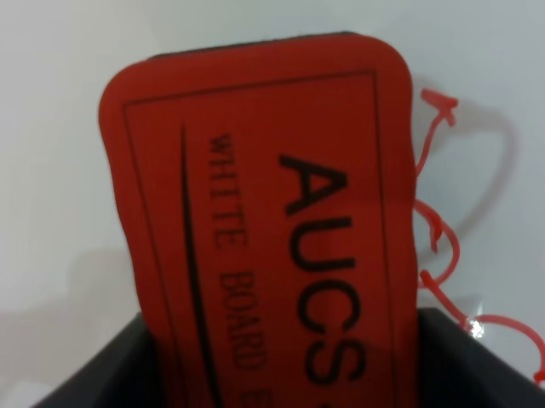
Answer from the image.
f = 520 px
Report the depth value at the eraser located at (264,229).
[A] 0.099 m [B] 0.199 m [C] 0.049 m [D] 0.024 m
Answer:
A
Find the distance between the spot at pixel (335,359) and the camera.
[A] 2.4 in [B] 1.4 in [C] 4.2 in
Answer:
C
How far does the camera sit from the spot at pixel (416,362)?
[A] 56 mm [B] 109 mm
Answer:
B
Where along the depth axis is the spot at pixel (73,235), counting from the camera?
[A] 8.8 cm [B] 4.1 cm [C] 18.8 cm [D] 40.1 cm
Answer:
C
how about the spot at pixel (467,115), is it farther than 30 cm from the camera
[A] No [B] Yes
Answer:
A
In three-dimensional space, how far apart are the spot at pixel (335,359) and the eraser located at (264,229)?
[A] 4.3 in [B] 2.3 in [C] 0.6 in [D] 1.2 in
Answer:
D
